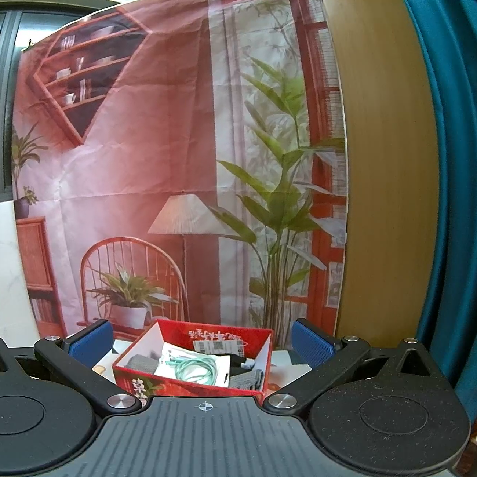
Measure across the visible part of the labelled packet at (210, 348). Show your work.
Real size ≈ 13.4 cm
Edges: (193, 348), (243, 348)
Size in the image = 243 - 193 = 50 px
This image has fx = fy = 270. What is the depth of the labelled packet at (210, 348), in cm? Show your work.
Depth = focal length × real size / size in the image = 270 × 13.4 / 50 = 72.4 cm
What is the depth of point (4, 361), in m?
0.06
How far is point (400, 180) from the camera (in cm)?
61.4
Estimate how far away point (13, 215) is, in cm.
113.0
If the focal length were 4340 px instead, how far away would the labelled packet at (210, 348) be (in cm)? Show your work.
Depth = focal length × real size / size in the image = 4340 × 13.4 / 50 = 1163.1 cm
